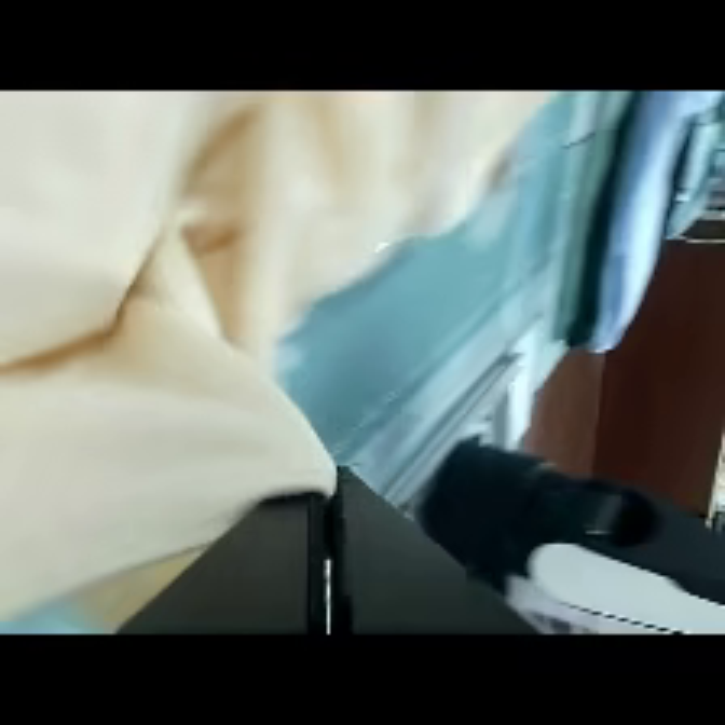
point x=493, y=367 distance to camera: 69.2 cm.
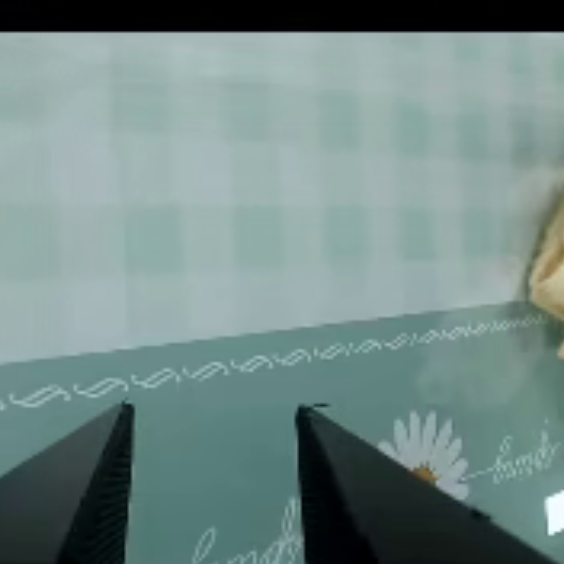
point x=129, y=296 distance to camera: 40.8 cm.
